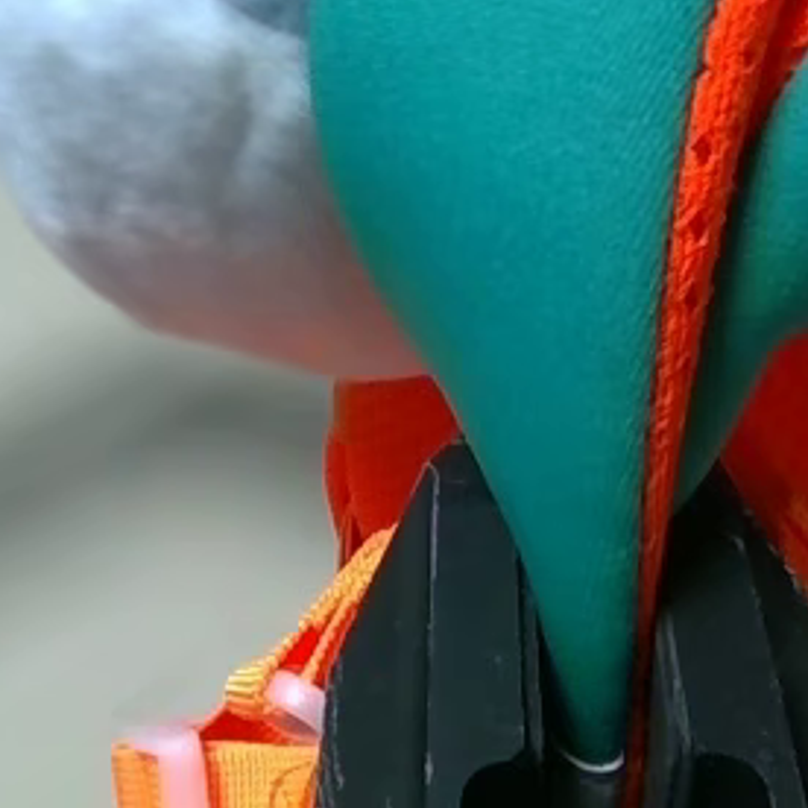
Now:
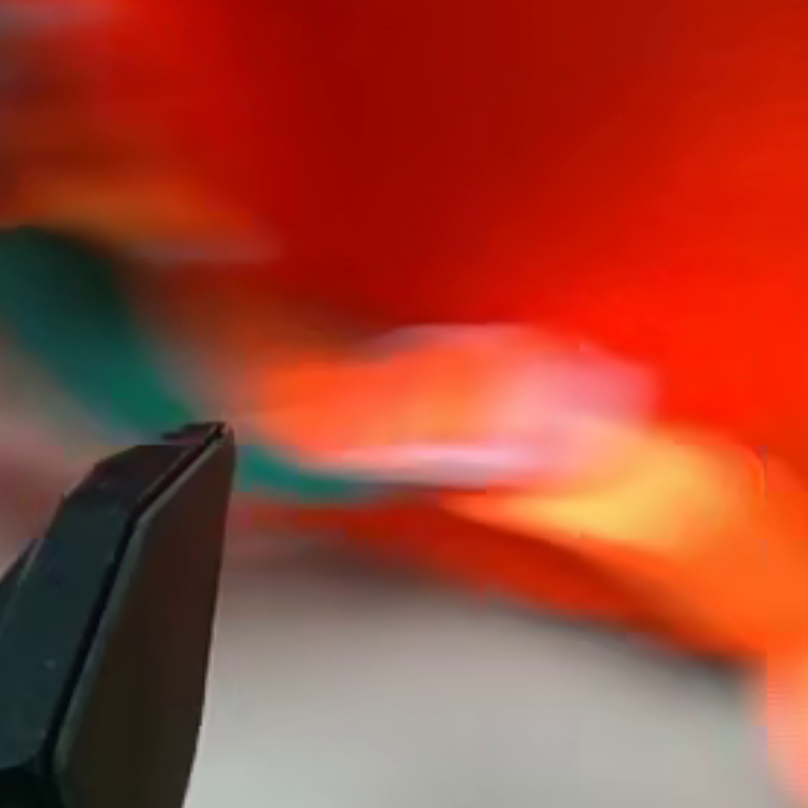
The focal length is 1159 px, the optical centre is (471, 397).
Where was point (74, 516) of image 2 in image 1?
on the gripper
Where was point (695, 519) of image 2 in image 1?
out of view
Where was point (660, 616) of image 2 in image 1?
out of view
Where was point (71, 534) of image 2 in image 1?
on the gripper
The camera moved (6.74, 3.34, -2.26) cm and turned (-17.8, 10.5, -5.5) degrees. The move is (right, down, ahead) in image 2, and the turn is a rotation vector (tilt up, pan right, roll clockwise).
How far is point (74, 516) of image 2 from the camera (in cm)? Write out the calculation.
Same point in image 1: it moves with the camera, so can't triangulate
Depth by eye ≈ 9.9 cm
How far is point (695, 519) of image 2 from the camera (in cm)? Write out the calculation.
Same point in image 1: out of view, so can't triangulate
Depth by eye ≈ 21.9 cm
